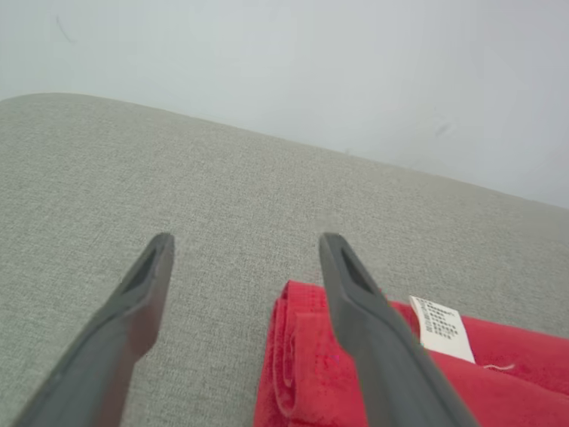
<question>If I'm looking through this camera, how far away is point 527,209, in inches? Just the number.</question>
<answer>14.5</answer>
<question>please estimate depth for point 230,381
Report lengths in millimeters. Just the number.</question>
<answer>159</answer>
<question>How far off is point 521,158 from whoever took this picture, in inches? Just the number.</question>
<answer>21.8</answer>
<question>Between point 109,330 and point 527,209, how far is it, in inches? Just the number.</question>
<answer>15.7</answer>
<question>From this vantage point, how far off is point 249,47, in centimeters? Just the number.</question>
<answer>48.8</answer>
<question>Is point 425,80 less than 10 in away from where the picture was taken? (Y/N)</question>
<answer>N.</answer>
